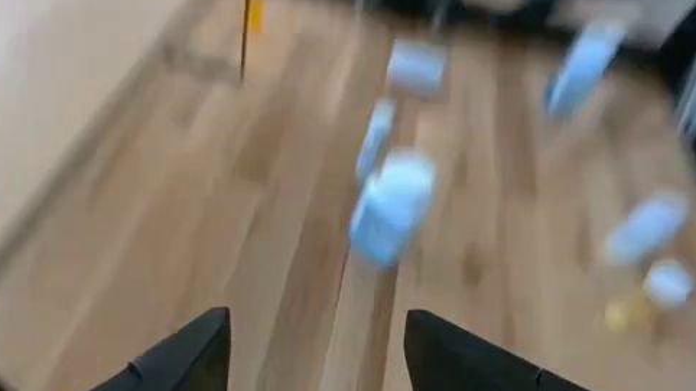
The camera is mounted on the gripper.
### If the image is turned a quarter turn clockwise, does the white bottle at (399, 189) end up higher or lower than the white cap at (672, 280)?
higher

### Working left-to-right across the frame, which of the white bottle at (399, 189) and the white cap at (672, 280) gets handled last, the white cap at (672, 280) or the white bottle at (399, 189)?
the white cap

